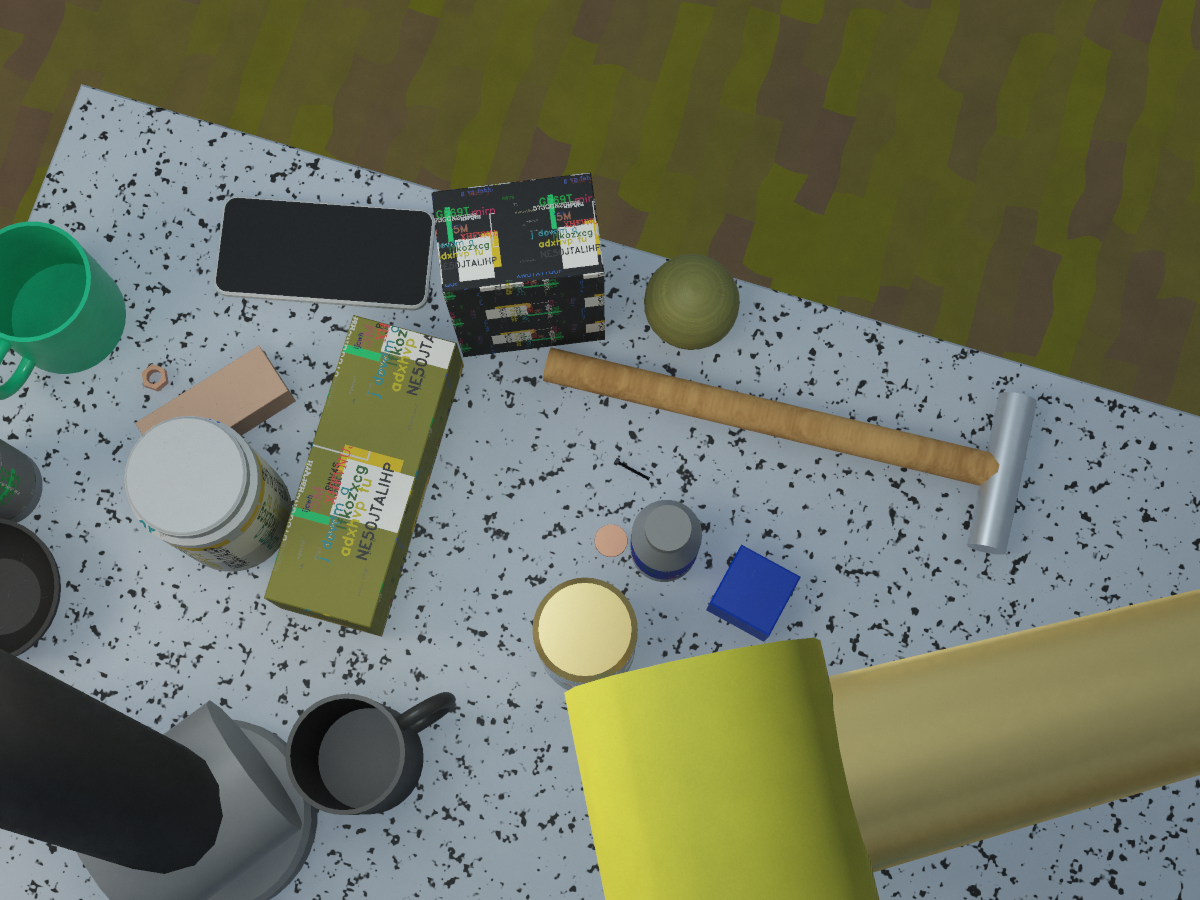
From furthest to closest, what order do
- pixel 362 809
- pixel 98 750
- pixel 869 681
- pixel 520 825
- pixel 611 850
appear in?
pixel 520 825 > pixel 362 809 > pixel 98 750 > pixel 869 681 > pixel 611 850

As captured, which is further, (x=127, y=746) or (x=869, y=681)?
(x=127, y=746)

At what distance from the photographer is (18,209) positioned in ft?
6.787

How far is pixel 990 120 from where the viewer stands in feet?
6.839

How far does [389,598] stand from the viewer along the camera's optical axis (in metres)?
1.226

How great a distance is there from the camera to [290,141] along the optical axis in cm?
208.3

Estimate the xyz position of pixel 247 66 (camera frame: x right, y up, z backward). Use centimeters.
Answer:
(-41.3, 44.9, -210.2)

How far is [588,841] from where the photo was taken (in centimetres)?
121.3

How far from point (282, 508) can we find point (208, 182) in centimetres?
26.1

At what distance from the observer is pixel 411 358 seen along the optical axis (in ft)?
3.979

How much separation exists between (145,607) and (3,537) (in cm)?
10.8

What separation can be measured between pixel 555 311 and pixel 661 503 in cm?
14.6

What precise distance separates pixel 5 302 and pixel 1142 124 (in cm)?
135.6

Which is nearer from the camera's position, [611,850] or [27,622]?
[611,850]

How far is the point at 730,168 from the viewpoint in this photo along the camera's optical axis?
6.806 feet

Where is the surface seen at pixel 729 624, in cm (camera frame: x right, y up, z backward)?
(9.0, -12.1, -124.2)

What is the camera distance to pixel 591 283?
1140 millimetres
